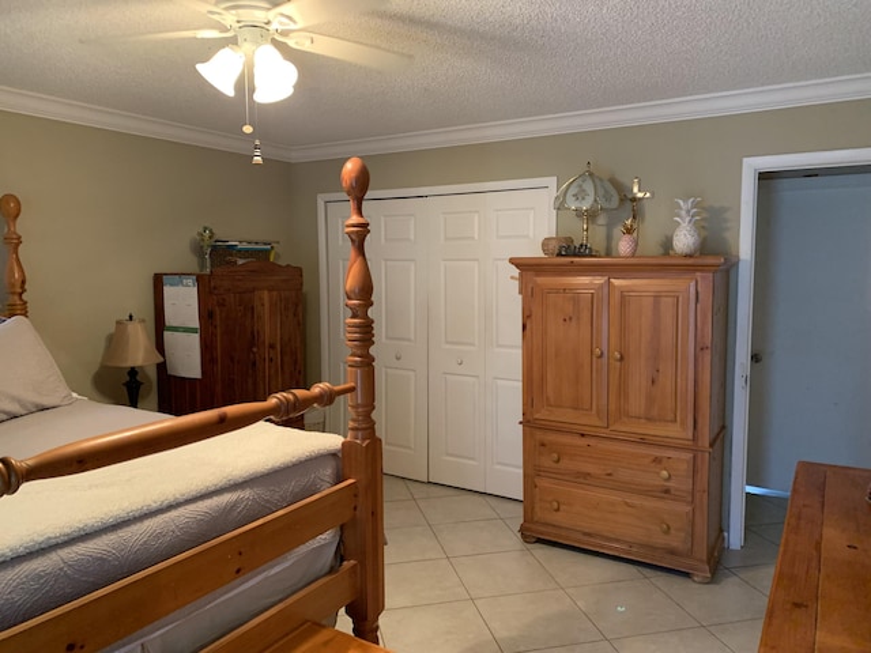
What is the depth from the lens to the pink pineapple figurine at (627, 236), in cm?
316.2
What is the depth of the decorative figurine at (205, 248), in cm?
388.9
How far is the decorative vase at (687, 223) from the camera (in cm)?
303.1
